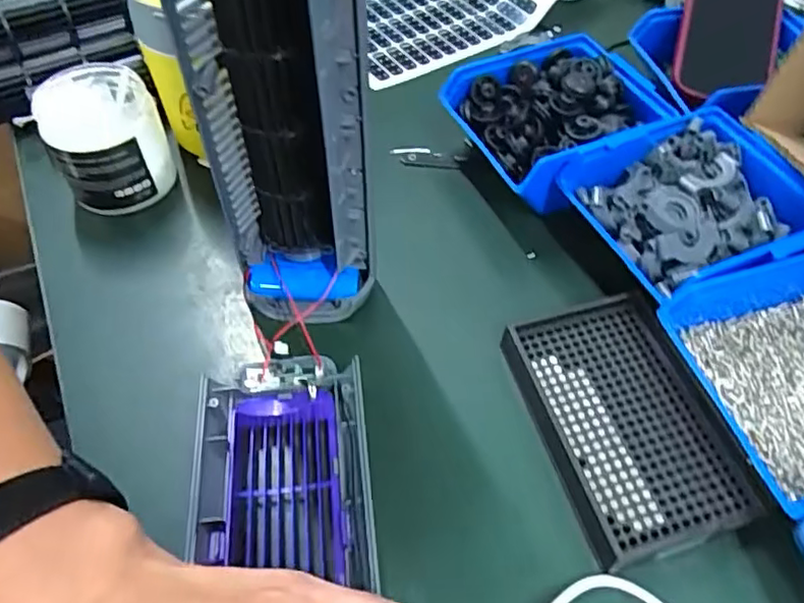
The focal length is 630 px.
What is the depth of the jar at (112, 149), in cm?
44.8
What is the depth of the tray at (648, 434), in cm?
34.8
